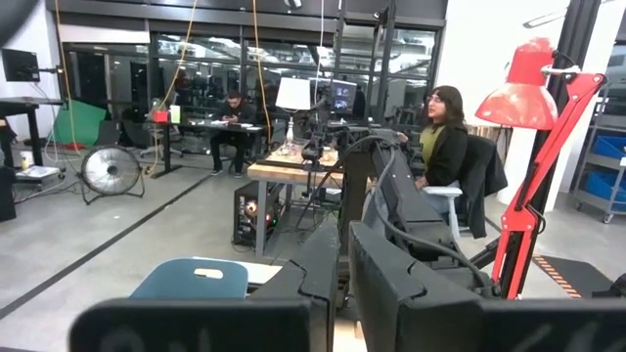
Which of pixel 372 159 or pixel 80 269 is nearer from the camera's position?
pixel 372 159

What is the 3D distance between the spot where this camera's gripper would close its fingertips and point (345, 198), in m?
0.493

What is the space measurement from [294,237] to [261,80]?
118.69 inches

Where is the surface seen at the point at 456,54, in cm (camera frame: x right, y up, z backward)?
(199.9, 176.6, -445.0)

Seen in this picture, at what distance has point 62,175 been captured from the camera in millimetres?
3827

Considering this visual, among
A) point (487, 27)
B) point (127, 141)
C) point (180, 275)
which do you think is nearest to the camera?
point (180, 275)

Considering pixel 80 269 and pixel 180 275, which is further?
pixel 80 269

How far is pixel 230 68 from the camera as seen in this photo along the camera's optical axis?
4848 millimetres

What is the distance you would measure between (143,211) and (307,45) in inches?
127.26

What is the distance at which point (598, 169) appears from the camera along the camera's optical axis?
4.247m

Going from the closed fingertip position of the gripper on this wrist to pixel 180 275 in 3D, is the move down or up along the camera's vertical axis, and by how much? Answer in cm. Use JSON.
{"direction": "down", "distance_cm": 18.2}

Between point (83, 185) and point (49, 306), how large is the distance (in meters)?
2.343

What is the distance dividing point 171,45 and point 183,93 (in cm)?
73.1

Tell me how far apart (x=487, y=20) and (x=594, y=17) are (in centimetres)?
441.6

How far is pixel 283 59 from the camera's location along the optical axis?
4788 millimetres

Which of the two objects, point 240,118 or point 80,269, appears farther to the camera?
point 240,118

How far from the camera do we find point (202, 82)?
4.903m

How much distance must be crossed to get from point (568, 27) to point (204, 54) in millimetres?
5067

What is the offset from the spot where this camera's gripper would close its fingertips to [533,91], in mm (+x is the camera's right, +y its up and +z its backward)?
(328, 155, -376)

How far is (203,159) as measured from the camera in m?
5.229

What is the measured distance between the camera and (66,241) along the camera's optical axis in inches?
101.22

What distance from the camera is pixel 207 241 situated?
2759mm

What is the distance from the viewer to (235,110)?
4.243 meters

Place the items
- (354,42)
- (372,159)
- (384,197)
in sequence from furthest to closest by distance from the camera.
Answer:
(354,42), (372,159), (384,197)

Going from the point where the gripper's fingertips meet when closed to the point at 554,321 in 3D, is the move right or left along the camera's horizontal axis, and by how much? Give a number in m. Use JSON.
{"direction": "right", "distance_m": 0.017}

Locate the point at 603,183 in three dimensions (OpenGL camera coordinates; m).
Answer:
(3.722, -0.055, -4.033)

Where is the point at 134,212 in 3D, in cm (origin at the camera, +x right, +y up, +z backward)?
(-185.2, -34.5, -323.0)
